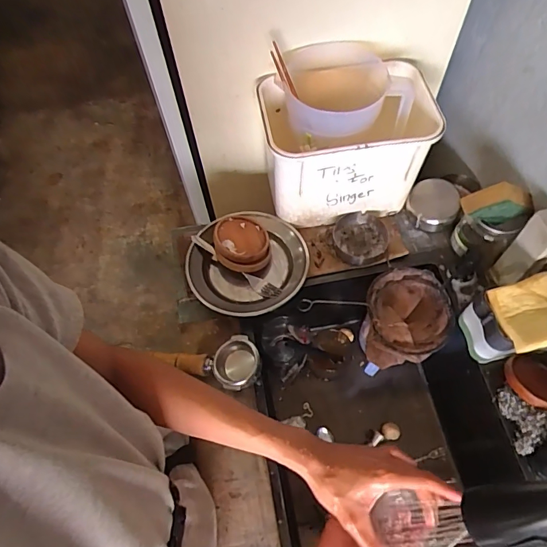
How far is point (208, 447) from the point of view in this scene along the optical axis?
0.640 m

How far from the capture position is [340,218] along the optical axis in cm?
80.8

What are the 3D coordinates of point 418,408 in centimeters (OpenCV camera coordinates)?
(39.2, 36.5, 115.1)

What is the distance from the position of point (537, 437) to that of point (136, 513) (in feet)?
1.830

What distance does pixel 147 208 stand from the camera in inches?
82.33

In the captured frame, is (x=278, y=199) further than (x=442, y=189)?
No

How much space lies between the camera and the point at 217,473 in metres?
0.626

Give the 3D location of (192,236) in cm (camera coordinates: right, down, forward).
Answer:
(-14.8, -6.8, 78.5)

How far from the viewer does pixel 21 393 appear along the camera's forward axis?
0.943ft

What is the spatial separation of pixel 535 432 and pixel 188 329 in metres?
0.552

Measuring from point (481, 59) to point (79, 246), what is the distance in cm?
184.3

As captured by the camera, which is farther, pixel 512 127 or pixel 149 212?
pixel 149 212

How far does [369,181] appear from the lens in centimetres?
72.0

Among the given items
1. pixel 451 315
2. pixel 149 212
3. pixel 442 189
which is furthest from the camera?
pixel 149 212

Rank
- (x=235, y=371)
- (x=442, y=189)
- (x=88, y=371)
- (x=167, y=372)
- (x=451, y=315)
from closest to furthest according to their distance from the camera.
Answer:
(x=88, y=371) → (x=167, y=372) → (x=235, y=371) → (x=451, y=315) → (x=442, y=189)

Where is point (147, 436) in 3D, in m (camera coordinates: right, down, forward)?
(-0.136, 0.176, 0.460)

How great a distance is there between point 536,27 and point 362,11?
46.1cm

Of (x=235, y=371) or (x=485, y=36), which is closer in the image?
(x=235, y=371)

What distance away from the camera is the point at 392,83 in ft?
2.147

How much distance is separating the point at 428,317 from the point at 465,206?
19.5 cm

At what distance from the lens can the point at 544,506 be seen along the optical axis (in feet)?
1.087

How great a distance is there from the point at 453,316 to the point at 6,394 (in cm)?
64.7

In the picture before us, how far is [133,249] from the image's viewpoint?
2.017m
